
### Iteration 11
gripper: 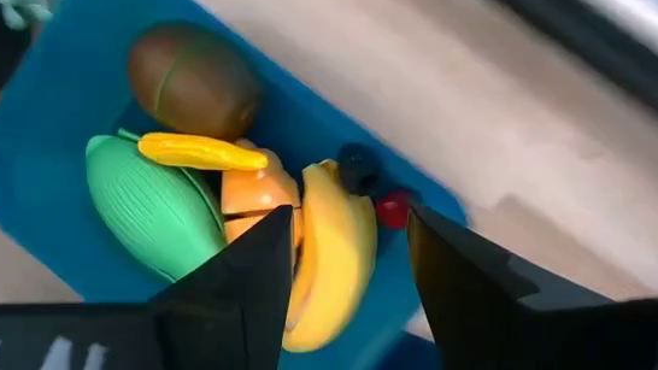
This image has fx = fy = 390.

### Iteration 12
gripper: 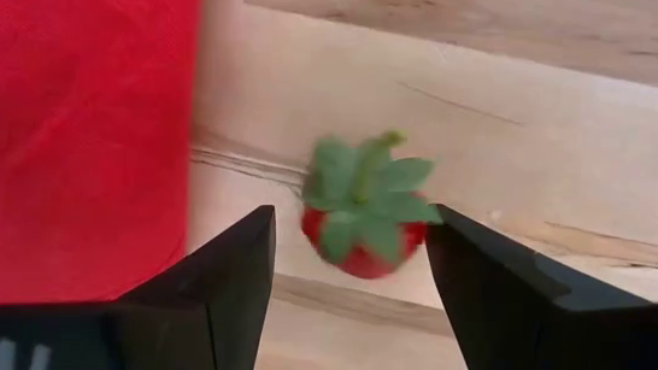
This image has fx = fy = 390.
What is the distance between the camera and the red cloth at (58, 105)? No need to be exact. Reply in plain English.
Roughly 9 centimeters from the viewpoint.
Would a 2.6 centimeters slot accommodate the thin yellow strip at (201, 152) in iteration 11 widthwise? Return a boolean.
true
